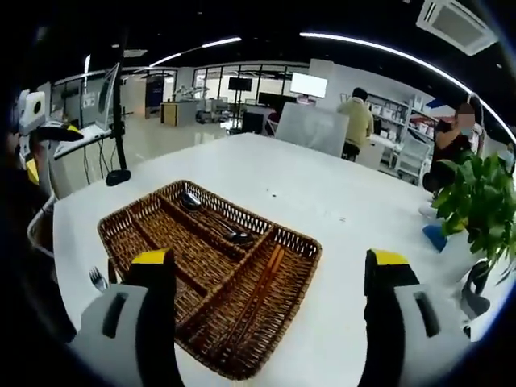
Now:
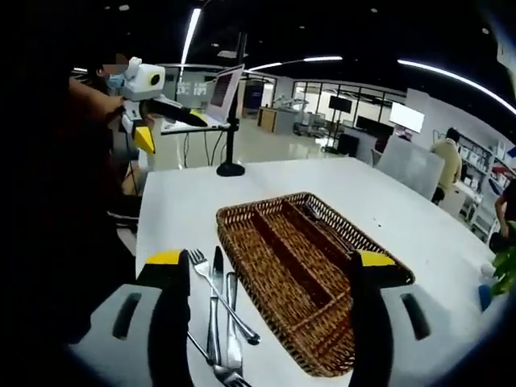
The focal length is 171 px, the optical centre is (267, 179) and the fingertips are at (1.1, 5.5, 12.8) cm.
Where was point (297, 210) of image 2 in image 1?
[168, 202]
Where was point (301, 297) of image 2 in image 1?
[188, 295]
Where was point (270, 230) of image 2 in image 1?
[143, 231]
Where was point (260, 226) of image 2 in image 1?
[138, 228]
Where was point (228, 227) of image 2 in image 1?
[114, 237]
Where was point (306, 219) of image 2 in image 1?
[178, 209]
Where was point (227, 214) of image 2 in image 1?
[107, 224]
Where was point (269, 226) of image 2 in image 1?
[141, 226]
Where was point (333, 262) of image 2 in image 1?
[217, 249]
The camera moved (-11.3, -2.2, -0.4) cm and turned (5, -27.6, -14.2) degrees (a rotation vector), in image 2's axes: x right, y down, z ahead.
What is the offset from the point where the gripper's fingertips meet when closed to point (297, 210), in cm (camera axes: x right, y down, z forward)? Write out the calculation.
In image 1: (168, 202)
Lens distortion: too large to triangulate
Estimated depth ≈ 36.7 cm
Right of the camera ≈ 6.6 cm
Down from the camera ≈ 6.9 cm
From the fingertips = (right, down, depth) - fingertips = (6.6, 6.9, 36.7) - (1.1, 5.5, 12.8) = (5.5, 1.4, 23.9) cm
Between the fingers? no
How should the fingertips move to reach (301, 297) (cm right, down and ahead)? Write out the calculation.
In image 1: (188, 295)
Lens distortion: too large to triangulate
Estimated depth ≈ 21.8 cm
Right of the camera ≈ 5.5 cm
Down from the camera ≈ 18.7 cm
From the fingertips = (right, down, depth) - fingertips = (5.5, 18.7, 21.8) - (1.1, 5.5, 12.8) = (4.4, 13.2, 9.0) cm
Between the fingers? no
